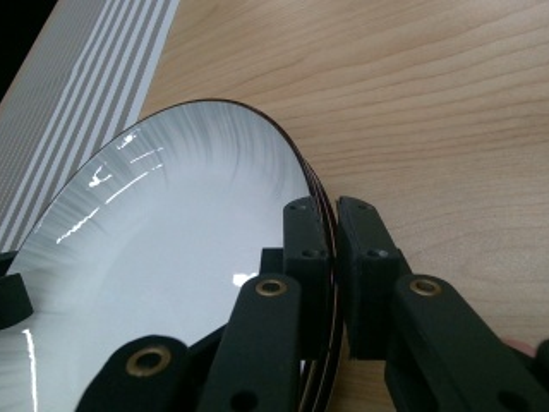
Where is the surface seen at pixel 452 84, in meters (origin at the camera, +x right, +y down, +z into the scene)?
(0.078, -0.053, 0.158)

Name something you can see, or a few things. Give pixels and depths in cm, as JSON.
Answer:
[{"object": "plate", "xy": [165, 239], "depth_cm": 19.0}]

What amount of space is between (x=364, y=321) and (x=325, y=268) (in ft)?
0.04

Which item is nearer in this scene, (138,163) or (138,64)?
(138,163)

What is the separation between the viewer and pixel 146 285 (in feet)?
0.61

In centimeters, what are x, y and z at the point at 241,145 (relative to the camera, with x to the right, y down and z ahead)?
(-1.4, -2.7, 16.7)

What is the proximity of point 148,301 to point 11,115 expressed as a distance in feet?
1.35

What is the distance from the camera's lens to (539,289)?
11.2 cm

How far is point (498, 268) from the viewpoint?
4.73 inches

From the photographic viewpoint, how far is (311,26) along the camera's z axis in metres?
0.23

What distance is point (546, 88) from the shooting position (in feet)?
0.45

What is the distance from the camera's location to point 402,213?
0.481 ft

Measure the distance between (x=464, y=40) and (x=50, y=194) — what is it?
0.32 m

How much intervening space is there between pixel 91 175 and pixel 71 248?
0.131ft

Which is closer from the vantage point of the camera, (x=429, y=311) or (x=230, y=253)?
(x=429, y=311)

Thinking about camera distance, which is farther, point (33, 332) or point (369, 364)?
point (33, 332)

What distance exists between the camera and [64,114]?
0.38 metres

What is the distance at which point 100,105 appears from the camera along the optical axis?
34.1cm
